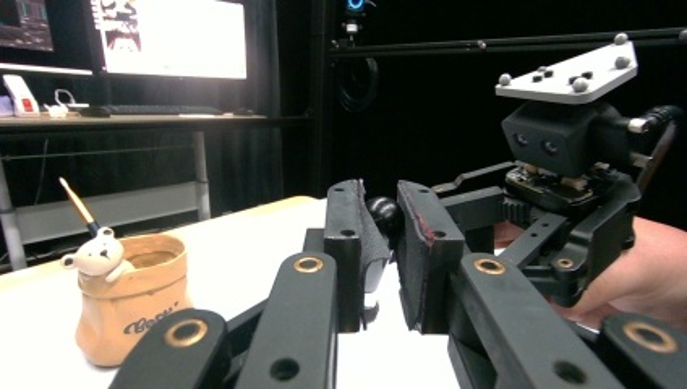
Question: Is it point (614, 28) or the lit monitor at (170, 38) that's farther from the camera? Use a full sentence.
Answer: Given point (614, 28) and the lit monitor at (170, 38), the farther one from the lens is the lit monitor at (170, 38).

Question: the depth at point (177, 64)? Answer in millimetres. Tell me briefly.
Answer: Looking through the camera, point (177, 64) is about 1654 mm away.

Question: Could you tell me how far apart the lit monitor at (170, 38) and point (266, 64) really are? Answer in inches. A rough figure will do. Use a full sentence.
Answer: In the real scene, the lit monitor at (170, 38) and point (266, 64) are separated by 25 in, point to point.

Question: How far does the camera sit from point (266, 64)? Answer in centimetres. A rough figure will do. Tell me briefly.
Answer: Point (266, 64) is at a depth of 216 cm.

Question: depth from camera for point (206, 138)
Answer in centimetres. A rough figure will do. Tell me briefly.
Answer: Point (206, 138) lies at roughly 209 cm from the camera.

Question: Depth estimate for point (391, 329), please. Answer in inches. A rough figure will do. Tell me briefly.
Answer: Along the camera's viewing axis, point (391, 329) is 13 in out.

